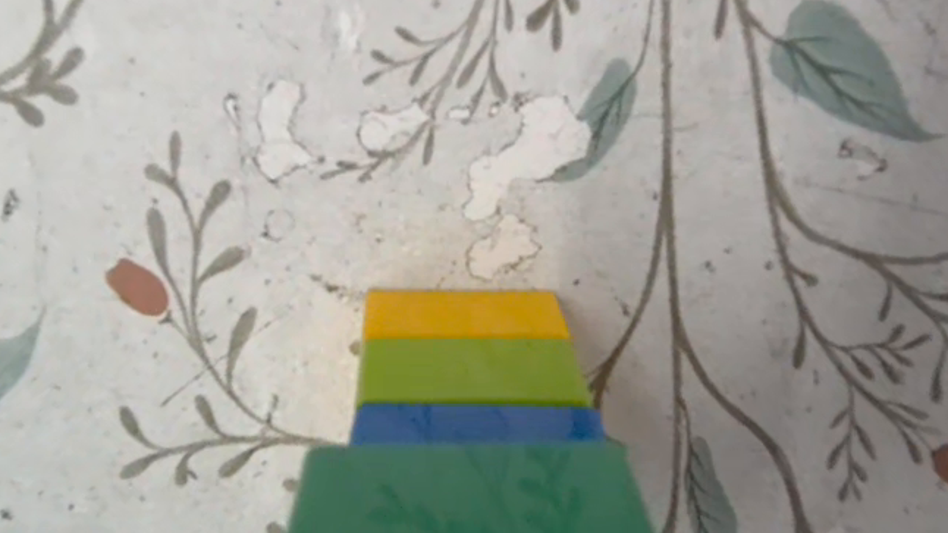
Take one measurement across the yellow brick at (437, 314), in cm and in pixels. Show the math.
True size: about 3.1 cm
Edge pixels: (366, 314), (562, 314)
Size in the image = 562 - 366 = 196 px
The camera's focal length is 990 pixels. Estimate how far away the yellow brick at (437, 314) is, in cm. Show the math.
Depth = focal length * true size / size in the image = 990 * 3.1 / 196 = 15.7 cm
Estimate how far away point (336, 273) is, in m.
0.164
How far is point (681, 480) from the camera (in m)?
0.180
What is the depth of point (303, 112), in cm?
15.6
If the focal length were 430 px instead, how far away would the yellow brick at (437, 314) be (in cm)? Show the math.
Depth = focal length * true size / size in the image = 430 * 3.1 / 196 = 6.8 cm
